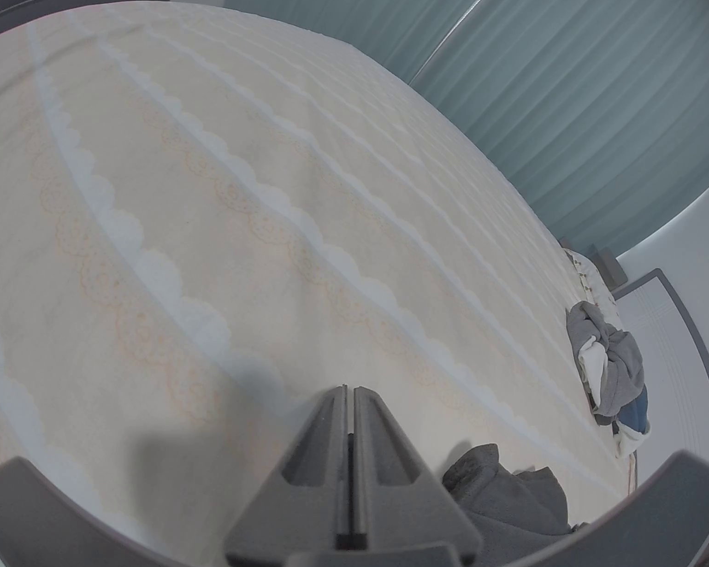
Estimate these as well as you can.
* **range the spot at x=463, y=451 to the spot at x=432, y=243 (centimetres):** 15.9
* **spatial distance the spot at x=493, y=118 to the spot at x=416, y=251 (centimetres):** 138.6
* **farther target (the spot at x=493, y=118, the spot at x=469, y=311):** spot at x=493, y=118
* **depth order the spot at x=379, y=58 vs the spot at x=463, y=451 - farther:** spot at x=379, y=58
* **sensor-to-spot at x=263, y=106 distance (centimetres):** 17.2
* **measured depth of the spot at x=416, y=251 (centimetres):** 18.3
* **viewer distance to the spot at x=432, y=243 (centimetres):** 20.3
